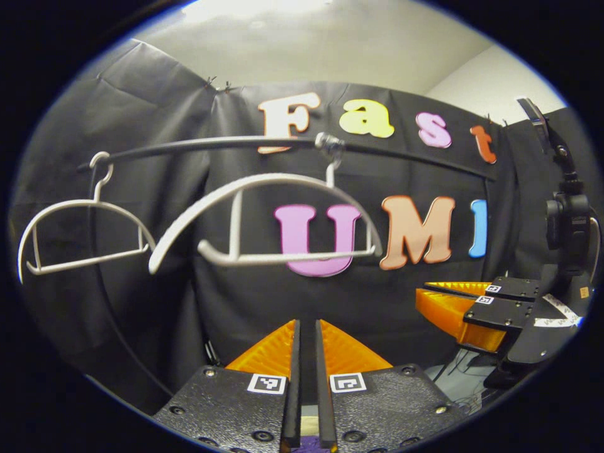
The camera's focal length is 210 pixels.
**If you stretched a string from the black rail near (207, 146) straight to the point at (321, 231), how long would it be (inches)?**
About 20.8 inches, straight-line.

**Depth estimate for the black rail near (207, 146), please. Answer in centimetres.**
I'd estimate 22.8 centimetres.

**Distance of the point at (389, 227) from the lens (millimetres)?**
Somewhere near 638 millimetres.

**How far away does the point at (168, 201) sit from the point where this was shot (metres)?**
Approximately 0.552 metres.

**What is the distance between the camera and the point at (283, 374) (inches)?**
I'd estimate 2.9 inches.

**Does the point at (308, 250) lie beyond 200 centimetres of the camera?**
no

